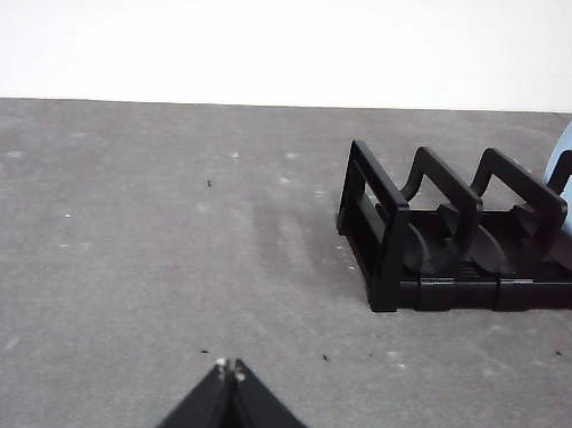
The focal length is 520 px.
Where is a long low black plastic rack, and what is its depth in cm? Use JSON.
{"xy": [461, 254], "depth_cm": 34.5}
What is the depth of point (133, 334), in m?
0.323
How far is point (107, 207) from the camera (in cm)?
47.2
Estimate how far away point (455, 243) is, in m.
0.345
